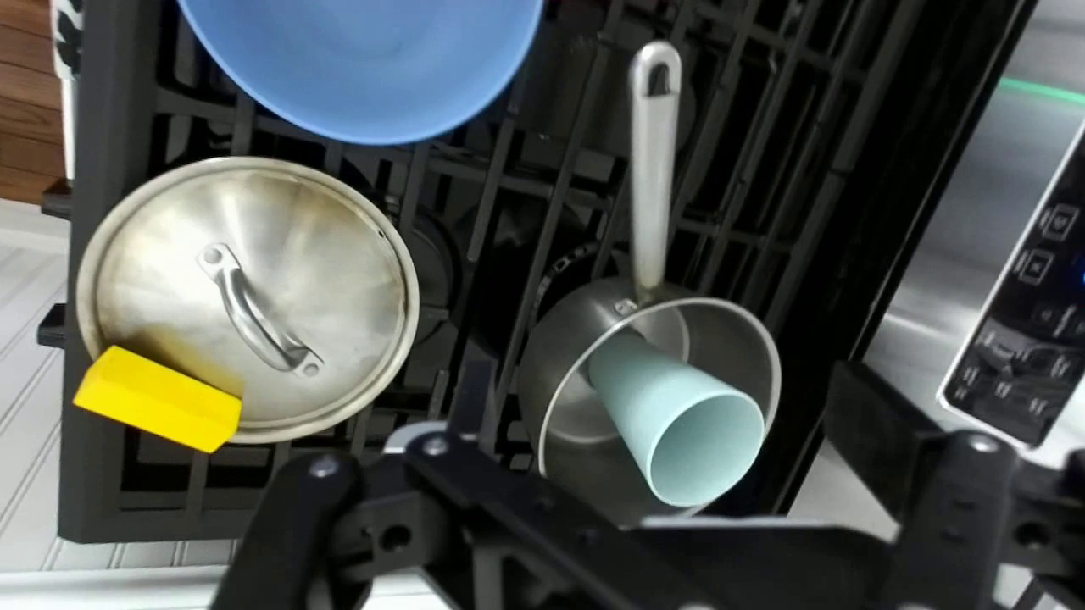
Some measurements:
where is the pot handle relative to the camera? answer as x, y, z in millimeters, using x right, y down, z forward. [60, -76, 344]
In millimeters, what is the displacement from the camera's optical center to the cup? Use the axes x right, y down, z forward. [69, 60, 407]
